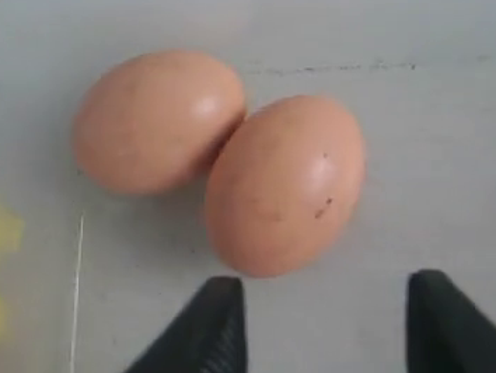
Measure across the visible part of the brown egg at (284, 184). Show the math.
True size ≈ 4.3 cm
Opposite edges: (222, 153), (350, 217)
Size in pixels = sqrt((350 - 222)^2 + (217 - 153)^2) = 143 px
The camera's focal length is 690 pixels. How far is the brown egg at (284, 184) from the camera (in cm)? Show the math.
Distance = focal length * true size / size in pixels = 690 * 4.3 / 143 = 20.7 cm
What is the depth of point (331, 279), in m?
0.232
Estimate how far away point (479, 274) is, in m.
0.225
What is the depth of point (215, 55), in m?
0.258
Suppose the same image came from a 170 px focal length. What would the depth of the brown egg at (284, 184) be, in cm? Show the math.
Distance = focal length * true size / size in pixels = 170 * 4.3 / 143 = 5.1 cm
